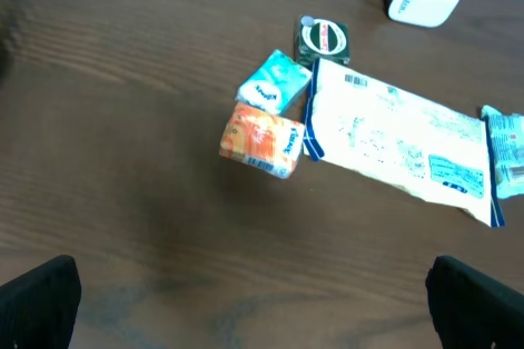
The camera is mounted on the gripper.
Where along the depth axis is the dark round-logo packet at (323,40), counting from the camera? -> 16.8 inches
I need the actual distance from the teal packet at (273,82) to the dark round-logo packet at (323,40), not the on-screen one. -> 4.0 inches
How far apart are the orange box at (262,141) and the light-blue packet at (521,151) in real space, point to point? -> 11.4 inches
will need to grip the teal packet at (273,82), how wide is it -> 2.0 inches
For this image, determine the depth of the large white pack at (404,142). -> 14.3 inches
